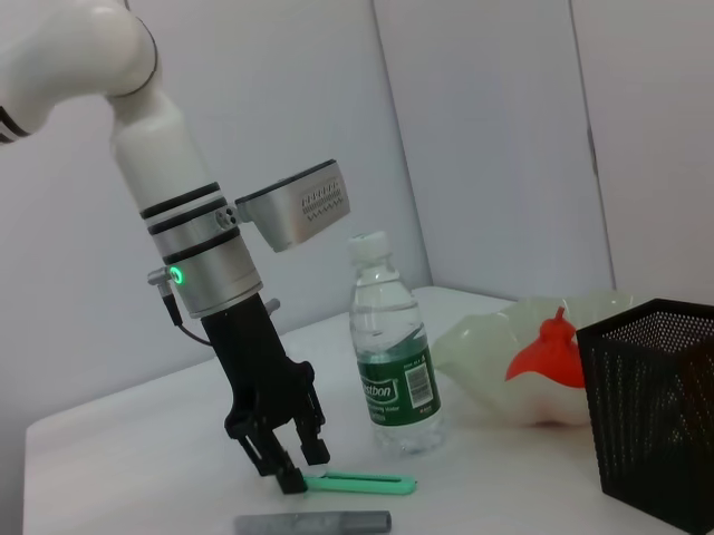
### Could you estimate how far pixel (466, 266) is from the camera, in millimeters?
Somewhere near 979 millimeters.

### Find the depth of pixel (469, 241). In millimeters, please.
952 millimeters or so.

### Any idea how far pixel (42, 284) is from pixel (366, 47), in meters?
Straight line: 0.556 meters.

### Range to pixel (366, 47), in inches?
That's 39.6 inches.

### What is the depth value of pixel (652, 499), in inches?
About 15.6 inches from the camera.

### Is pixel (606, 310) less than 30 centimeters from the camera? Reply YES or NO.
NO

